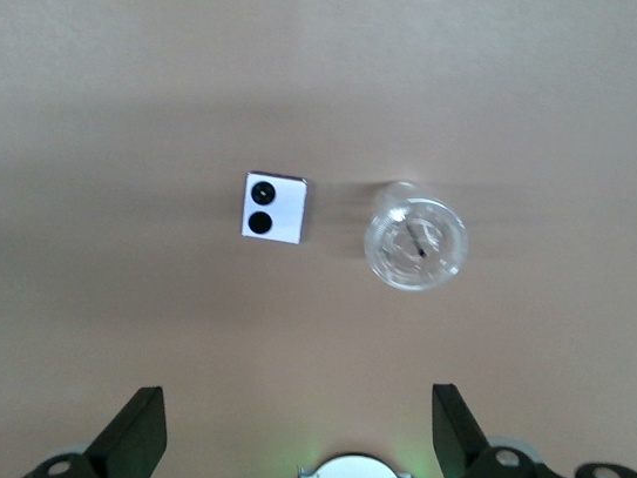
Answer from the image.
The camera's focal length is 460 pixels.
The depth at the spot at (x=181, y=389) is 0.713 m.
The range offset of the spot at (x=219, y=285) beyond the spot at (x=272, y=58) is 0.118 m.
Taking depth into account, the spot at (x=476, y=15) and the spot at (x=181, y=389) are 0.657 m apart.
When the spot at (x=339, y=223) and the spot at (x=476, y=15) are compared by distance to the camera, the closer is the spot at (x=476, y=15).
